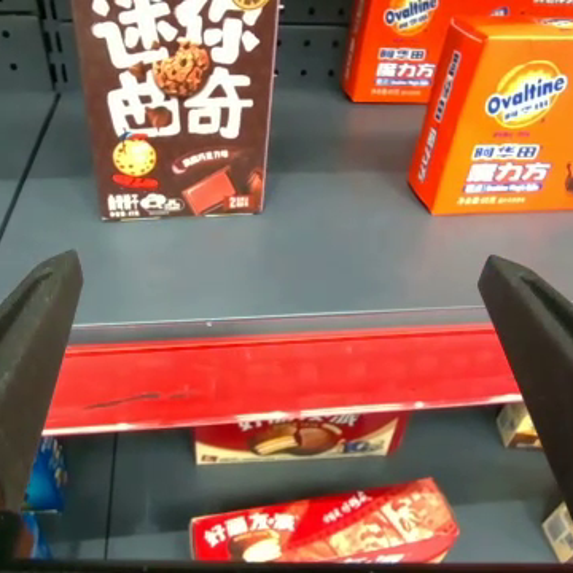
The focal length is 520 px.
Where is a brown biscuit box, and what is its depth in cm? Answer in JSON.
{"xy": [177, 54], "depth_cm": 25.5}
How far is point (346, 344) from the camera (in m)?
0.24
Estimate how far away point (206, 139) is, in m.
0.28
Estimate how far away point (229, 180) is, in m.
0.29
